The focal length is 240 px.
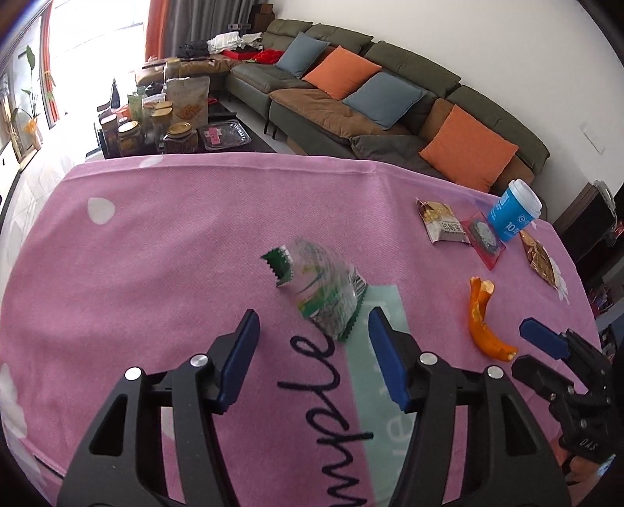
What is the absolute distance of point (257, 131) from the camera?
156.1cm

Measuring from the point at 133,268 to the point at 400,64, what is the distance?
178.5 cm

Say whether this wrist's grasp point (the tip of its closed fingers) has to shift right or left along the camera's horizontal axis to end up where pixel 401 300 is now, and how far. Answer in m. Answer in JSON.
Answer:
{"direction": "right", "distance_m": 0.059}

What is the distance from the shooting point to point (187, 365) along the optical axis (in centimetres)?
7.0

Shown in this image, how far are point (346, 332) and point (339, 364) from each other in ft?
0.065

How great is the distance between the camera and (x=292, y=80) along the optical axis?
1.394m

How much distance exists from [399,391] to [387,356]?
2.0cm

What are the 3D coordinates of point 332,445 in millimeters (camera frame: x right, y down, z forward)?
(9, 98, 91)

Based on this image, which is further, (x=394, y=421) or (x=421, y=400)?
(x=394, y=421)

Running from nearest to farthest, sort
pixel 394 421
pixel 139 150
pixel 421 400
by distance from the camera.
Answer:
pixel 421 400 < pixel 394 421 < pixel 139 150

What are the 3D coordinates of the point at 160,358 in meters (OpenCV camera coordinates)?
(-0.079, 0.055, 0.095)

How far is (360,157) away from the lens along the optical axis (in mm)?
966

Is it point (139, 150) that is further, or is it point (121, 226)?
point (139, 150)

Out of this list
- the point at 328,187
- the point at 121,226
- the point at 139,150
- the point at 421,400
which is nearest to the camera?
the point at 421,400

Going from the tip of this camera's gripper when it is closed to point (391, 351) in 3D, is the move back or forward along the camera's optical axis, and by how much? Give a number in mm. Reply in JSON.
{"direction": "back", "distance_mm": 47}

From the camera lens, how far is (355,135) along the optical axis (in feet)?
3.293

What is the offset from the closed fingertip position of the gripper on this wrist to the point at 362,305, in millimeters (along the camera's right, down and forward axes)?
(30, -2, 14)

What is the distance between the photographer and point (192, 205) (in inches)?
6.11

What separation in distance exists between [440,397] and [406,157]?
1.163 m

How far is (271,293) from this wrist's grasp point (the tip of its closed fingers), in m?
0.027

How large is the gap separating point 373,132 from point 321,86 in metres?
0.652

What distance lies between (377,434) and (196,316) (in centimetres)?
11.8

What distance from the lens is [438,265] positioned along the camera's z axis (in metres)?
0.181

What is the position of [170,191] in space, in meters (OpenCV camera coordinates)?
(-0.111, -0.046, 0.157)

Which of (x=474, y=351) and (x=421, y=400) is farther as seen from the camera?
(x=474, y=351)

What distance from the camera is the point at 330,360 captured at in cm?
12.0

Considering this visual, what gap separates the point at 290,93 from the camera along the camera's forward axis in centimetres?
120.5
